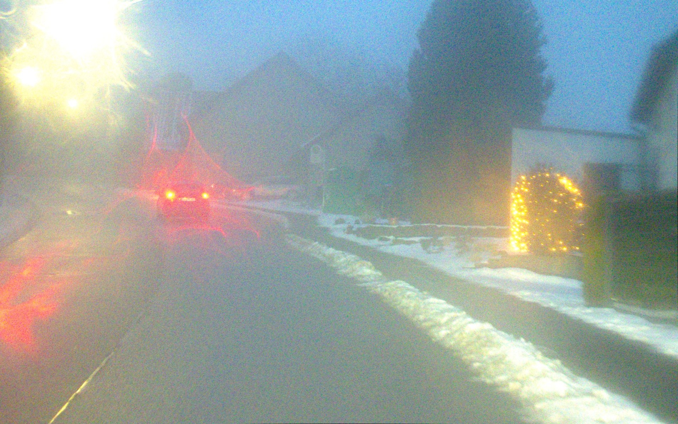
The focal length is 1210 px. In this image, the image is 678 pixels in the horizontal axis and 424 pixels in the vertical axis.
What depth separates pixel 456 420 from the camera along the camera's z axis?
8.28 m

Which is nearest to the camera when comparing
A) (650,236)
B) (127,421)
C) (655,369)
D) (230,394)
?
(127,421)

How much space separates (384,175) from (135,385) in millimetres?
43551

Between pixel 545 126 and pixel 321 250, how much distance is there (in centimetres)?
917

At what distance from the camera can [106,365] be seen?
10.6 metres

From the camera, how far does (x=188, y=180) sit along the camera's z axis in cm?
4397

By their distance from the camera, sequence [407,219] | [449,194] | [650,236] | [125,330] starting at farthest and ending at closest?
[449,194] > [407,219] > [650,236] > [125,330]

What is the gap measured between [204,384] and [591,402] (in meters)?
3.05

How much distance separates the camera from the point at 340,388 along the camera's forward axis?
9.53 meters

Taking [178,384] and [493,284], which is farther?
[493,284]

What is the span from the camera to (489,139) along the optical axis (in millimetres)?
38380

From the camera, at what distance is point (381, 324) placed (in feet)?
46.3

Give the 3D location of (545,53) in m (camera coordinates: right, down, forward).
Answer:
(6.65, -4.89, 38.62)

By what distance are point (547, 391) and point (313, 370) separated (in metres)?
2.19

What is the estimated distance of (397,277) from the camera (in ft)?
66.9

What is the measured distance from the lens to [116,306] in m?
15.5

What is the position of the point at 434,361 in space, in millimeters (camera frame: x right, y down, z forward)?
(894, 1398, 11047)

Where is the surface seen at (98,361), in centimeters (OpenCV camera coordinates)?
(-210, 135, 1067)

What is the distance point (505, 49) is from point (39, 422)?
3235 centimetres

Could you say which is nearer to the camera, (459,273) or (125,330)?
(125,330)

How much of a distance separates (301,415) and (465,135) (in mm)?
31183

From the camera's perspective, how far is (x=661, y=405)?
27.4 feet

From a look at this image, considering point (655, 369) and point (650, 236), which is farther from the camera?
point (650, 236)
